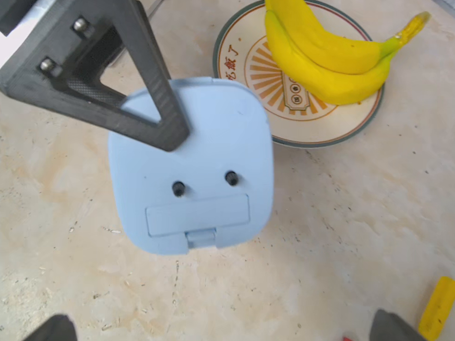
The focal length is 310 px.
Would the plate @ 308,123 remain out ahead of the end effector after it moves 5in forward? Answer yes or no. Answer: yes
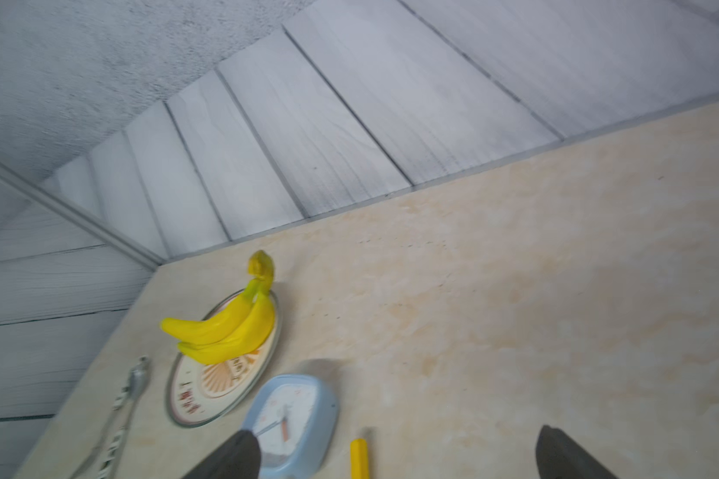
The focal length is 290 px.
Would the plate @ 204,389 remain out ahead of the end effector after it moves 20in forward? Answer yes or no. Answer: no
